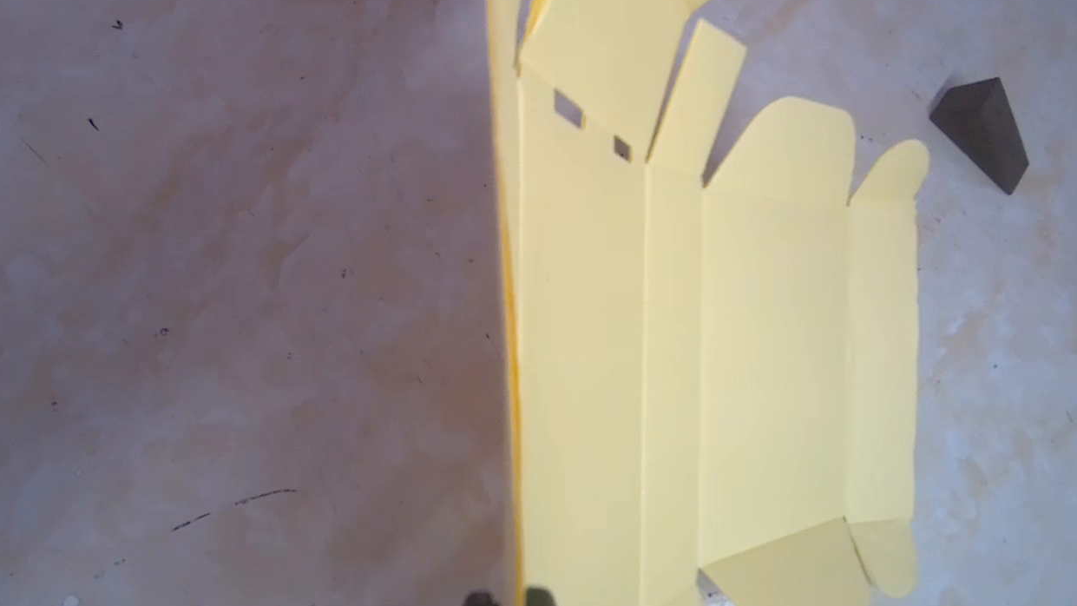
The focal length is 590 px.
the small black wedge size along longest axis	6.5 centimeters
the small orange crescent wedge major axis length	not in frame
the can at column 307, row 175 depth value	not in the image
